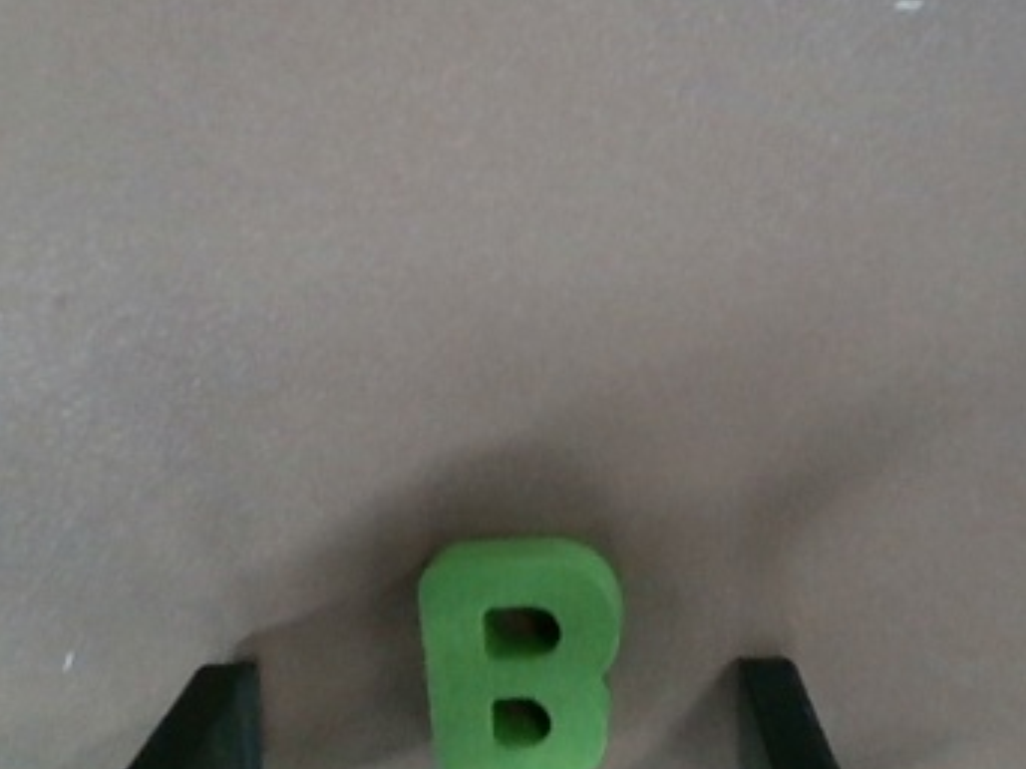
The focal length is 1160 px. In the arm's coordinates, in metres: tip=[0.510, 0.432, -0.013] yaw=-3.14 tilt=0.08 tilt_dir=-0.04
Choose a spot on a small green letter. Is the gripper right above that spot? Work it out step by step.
Small green letter: pixel (521, 617)
Spot straight below the gripper: (496, 707)
Offset right in the image ~ 0.006 m
Offset up in the image ~ 0.020 m
Image right, in the arm's axes = (cos(yaw), sin(yaw)) = (cos(-3.14), sin(-3.14)) = (-1.000, -0.002)
Image up, in the arm's axes = (-sin(yaw), cos(yaw)) = (0.002, -1.000)
Move = offset right * image right + offset up * image up = 0.006 * (-1.000, -0.002) + 0.020 * (0.002, -1.000) = (-0.006, -0.020) m
New position = tip + move = (0.510, 0.432) + (-0.006, -0.020) = (0.504, 0.412) m
Length of the move = sqrt((-0.006)**2 + (-0.020)**2) = 0.021 m
Lined up (within 0.02 m)? 0.021 >= 0.02, so no
